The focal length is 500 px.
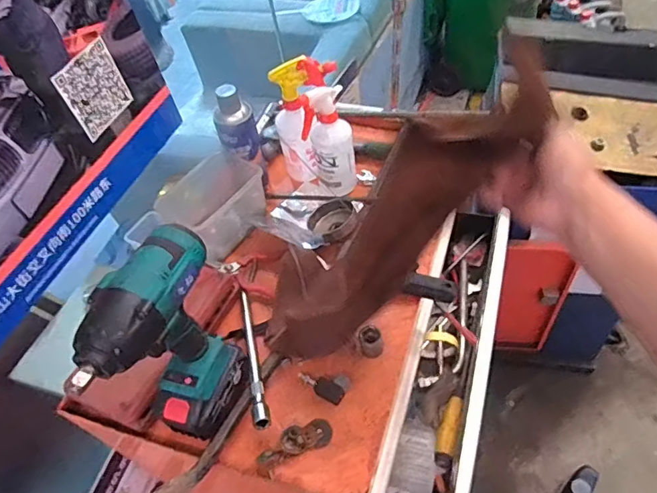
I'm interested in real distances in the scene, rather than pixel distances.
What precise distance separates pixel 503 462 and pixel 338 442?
37.35 inches

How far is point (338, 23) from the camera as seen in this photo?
5.618 feet

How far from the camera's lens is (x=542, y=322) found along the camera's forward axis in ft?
4.823

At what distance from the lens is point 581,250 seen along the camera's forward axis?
46.1cm

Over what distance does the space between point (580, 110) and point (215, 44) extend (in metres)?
1.349

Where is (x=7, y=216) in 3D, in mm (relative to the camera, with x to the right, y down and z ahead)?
(-372, -35, 610)

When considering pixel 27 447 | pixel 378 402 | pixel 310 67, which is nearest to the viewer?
pixel 378 402

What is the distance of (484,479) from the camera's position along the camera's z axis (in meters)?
1.354

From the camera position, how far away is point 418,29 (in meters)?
2.217

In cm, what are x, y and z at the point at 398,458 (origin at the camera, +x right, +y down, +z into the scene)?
(11.5, 34.5, 81.0)

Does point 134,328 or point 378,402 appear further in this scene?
point 378,402

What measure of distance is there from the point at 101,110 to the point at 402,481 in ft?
2.332

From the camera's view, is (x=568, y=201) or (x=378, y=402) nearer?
(x=568, y=201)

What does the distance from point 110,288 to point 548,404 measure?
4.711ft

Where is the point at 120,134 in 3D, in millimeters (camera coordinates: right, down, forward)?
(-300, -162, 751)

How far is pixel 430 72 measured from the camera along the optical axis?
248.1 centimetres

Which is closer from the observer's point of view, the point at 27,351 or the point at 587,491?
the point at 587,491

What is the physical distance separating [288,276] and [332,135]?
24.4 cm

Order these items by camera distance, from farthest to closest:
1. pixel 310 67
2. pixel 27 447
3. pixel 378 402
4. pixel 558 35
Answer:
pixel 27 447 > pixel 558 35 > pixel 310 67 > pixel 378 402

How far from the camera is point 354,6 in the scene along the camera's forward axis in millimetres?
1748

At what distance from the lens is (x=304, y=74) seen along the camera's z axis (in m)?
0.772

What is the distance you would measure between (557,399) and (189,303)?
4.129 ft

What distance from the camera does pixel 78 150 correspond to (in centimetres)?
68.6
